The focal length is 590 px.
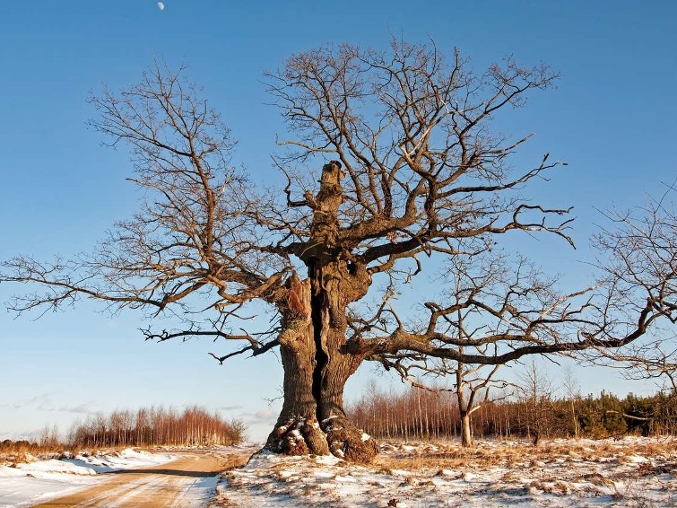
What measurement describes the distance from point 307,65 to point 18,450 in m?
19.6

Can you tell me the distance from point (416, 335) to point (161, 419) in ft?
189

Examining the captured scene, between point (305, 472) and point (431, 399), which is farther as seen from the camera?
point (431, 399)

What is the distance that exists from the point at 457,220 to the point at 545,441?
76.5 ft

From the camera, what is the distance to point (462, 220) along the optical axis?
578 inches

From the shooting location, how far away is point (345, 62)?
1498 cm

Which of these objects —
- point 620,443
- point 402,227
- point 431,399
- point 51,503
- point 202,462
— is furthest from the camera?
point 431,399

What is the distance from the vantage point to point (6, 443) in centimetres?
2462

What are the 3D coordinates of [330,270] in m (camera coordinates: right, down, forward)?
(-0.22, 0.46, 16.41)

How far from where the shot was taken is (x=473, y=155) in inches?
576

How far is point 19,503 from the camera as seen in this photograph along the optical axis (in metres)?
9.28

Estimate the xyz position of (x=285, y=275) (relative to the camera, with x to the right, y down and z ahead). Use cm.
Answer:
(-142, 56, 1590)

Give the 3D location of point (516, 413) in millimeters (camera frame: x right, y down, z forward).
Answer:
(14156, 12687, 47390)

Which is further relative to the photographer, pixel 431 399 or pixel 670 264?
pixel 431 399

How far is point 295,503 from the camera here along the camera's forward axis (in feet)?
29.1

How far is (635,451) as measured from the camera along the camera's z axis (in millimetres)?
16576

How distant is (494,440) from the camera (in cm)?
4294

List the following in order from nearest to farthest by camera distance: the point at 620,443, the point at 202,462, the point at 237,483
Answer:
the point at 237,483, the point at 202,462, the point at 620,443

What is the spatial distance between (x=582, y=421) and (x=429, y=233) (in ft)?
126

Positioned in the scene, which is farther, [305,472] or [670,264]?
[305,472]

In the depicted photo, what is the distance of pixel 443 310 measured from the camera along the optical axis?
16.1m

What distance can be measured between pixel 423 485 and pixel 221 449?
34540 mm

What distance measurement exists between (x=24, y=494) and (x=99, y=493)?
123cm
